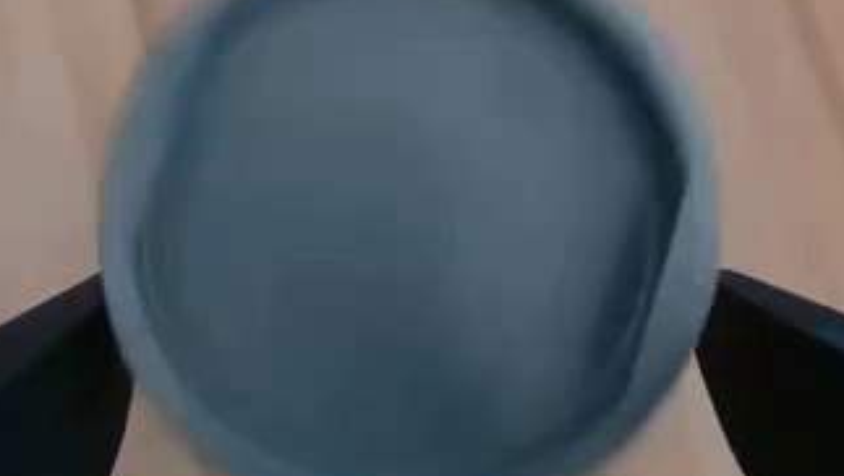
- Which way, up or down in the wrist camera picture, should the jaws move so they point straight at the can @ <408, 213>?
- Up
